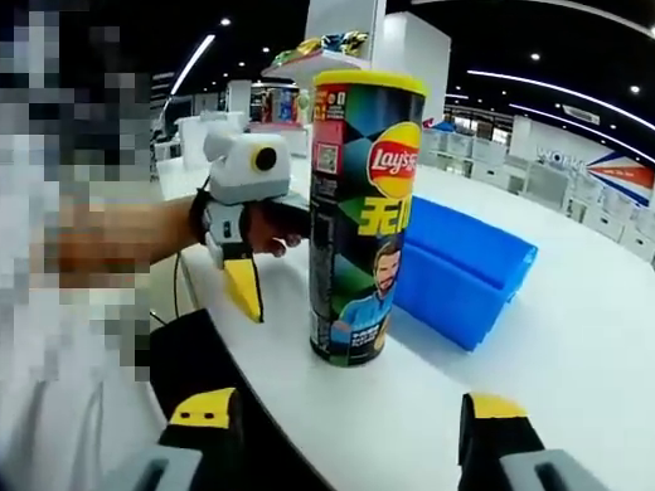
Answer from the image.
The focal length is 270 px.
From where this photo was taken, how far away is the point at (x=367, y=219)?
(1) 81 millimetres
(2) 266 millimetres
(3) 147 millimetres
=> (3)
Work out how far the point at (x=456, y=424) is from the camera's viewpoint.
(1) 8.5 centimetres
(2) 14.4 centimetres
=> (2)
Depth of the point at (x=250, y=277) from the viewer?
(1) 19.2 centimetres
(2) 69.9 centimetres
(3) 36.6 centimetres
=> (1)
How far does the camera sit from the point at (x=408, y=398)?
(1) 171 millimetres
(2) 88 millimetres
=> (1)
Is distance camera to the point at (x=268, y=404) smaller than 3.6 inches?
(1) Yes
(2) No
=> (2)
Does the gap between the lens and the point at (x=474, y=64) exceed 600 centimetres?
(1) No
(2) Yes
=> (1)
